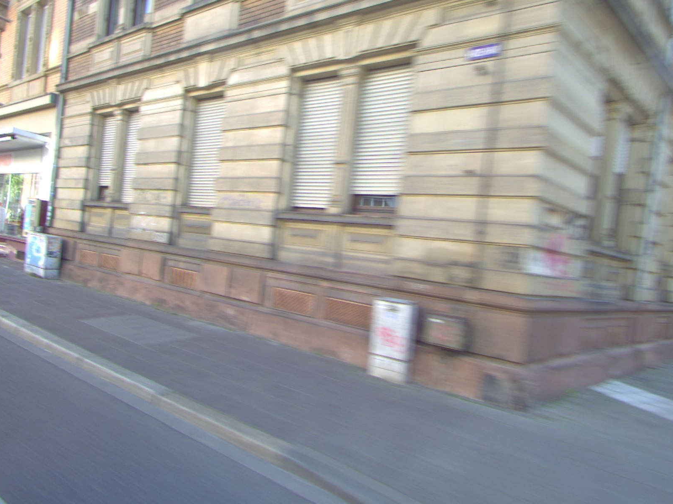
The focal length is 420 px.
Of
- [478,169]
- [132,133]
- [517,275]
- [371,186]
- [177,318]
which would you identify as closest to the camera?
[517,275]

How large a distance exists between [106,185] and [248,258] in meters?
5.68

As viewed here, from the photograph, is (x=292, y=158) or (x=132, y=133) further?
(x=132, y=133)

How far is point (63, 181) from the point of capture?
10.9 m

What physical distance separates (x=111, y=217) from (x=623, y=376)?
10.6 metres

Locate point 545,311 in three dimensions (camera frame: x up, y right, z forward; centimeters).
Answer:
(-64, 233, 460)

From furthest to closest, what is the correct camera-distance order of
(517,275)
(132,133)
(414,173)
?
1. (132,133)
2. (414,173)
3. (517,275)

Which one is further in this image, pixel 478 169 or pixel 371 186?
pixel 371 186

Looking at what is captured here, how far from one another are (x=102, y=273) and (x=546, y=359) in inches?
355

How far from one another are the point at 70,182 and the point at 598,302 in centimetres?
1176

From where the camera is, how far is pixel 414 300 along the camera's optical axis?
511cm

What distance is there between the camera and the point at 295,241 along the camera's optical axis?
6.56 metres

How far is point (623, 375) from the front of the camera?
6.27m

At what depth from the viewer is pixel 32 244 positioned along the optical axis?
10.5 metres

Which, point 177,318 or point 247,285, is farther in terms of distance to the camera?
point 177,318

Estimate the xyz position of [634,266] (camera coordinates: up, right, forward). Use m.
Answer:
(-0.24, 4.96, 6.86)

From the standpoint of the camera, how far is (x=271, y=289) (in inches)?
257

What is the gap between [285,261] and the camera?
6.59 m

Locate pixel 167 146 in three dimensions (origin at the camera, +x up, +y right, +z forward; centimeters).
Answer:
(203, -338, 839)

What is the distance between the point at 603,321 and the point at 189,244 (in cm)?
714

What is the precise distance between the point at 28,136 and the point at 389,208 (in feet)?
34.1

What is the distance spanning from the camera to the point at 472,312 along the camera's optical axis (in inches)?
186

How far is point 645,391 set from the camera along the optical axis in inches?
217
